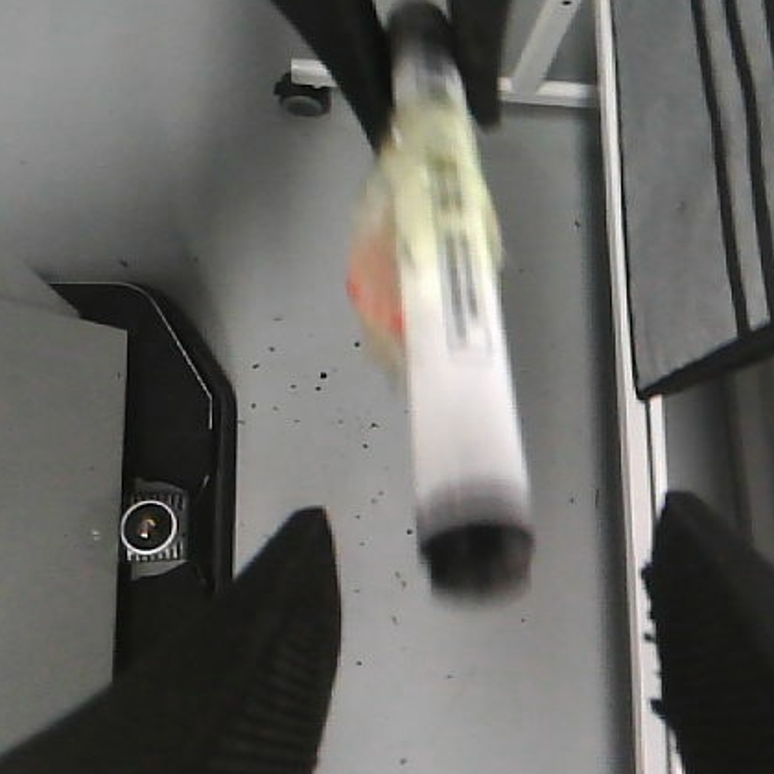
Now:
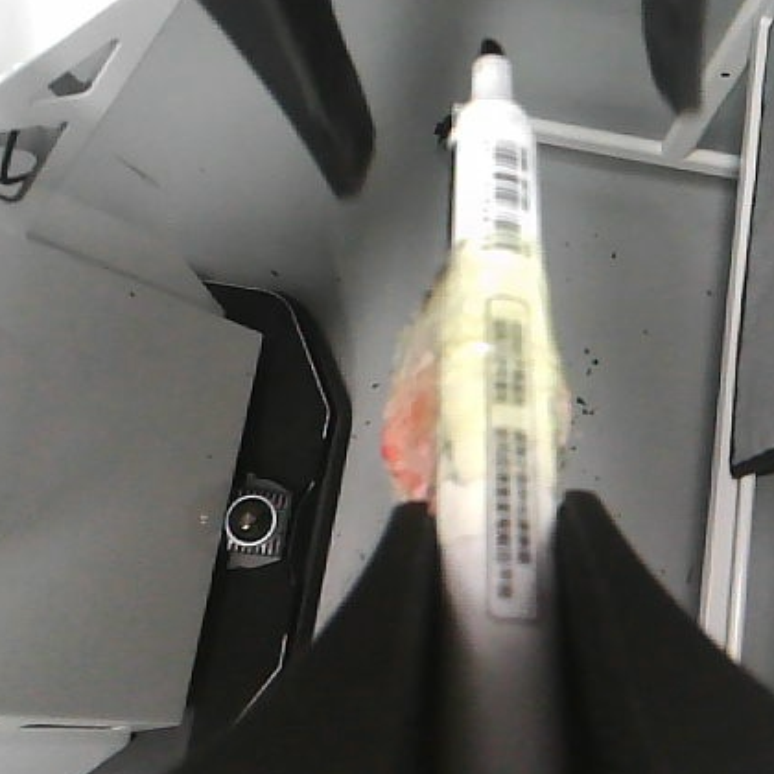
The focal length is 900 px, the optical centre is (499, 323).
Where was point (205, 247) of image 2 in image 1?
[42, 247]
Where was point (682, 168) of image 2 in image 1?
[534, 103]
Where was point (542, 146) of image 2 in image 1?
hidden
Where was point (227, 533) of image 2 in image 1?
[125, 545]
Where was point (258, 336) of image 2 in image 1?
[122, 333]
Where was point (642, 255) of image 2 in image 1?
[507, 195]
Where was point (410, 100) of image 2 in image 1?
[241, 61]
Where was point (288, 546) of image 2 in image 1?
[192, 547]
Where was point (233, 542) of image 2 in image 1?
[133, 553]
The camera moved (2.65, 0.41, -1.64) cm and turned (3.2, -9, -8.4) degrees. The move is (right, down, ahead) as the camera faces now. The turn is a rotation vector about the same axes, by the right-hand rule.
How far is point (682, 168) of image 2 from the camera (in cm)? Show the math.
In image 1: (534, 103)
Lens distortion: small
With the camera's turn undone = (534, 103) rotated by (-3.2, 9, 8.4) degrees = (705, 169)
Disparity in x = 705 − 682 = 23 px
Pixels from centre = 705 − 499 = 206 px
Depth = (focal length × move right − pixels from centre × move ahead) ÷ disparity = (900 × 2.65 − 206 × (-1.64)) ÷ 23 = (2385 − (-337.84)) ÷ 23 = 2722.84 ÷ 23 = 118.4 cm
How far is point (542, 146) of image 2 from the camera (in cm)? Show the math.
In image 1: hidden, so can't triangulate
Estimated depth ≈ 122.5 cm
